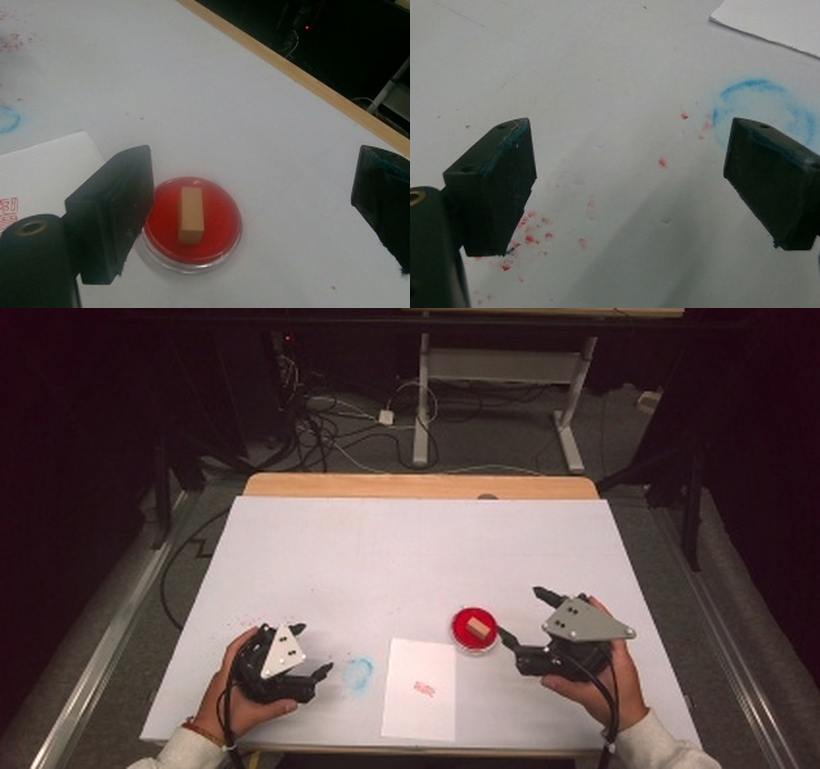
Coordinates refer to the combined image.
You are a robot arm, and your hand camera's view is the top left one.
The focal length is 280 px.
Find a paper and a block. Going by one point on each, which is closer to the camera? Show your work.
Paper: at (31, 173), depth ≈ 21.8 cm
Block: at (191, 215), depth ≈ 18.8 cm
Comparison: 18.8 < 21.8
Answer: block
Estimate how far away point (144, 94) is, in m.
0.327
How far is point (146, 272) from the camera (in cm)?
19.0
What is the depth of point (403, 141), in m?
0.446
